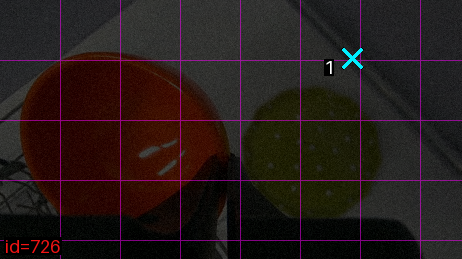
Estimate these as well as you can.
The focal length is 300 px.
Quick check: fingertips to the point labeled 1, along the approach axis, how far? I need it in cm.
about 31.9 centimeters
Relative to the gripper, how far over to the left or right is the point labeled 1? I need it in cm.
right 19.4 centimeters
